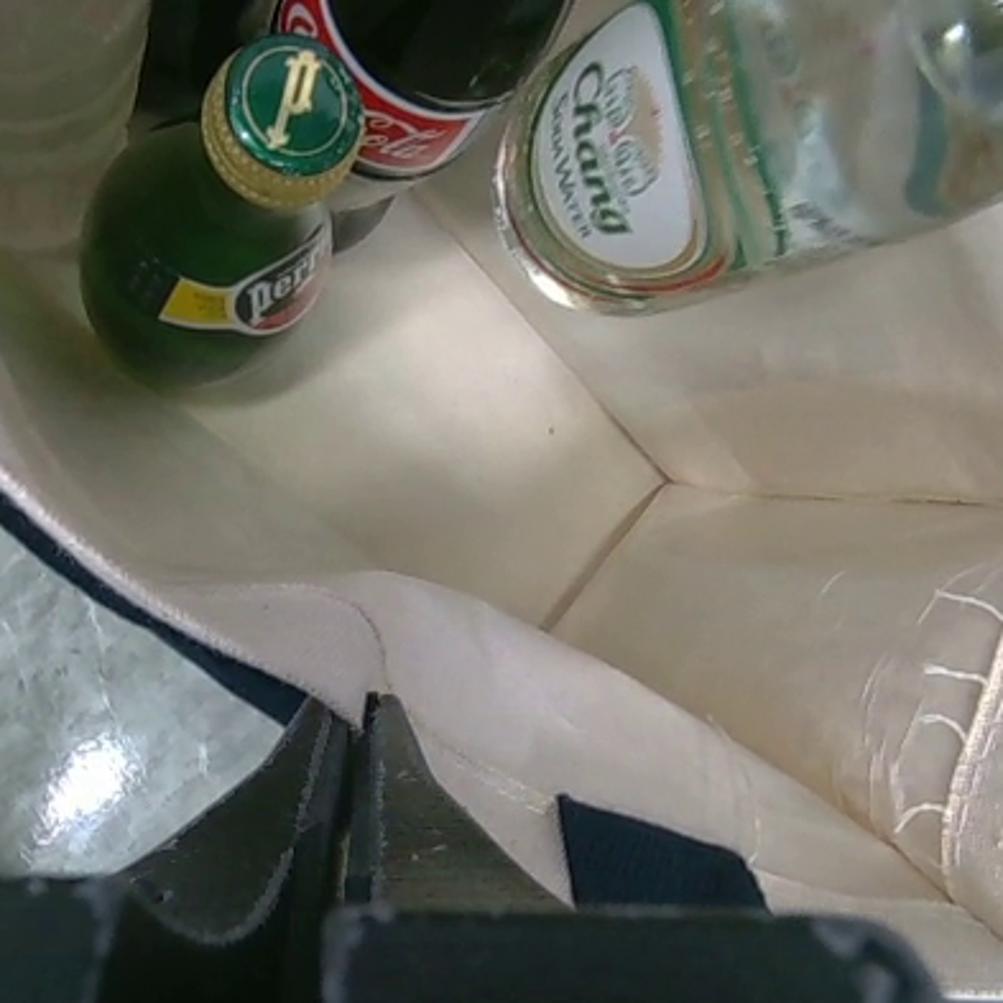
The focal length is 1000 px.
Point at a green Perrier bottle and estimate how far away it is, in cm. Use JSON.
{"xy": [215, 215], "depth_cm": 21.1}
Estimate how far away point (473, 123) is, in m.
0.238
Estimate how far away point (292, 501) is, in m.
0.362
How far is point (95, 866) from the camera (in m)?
0.360
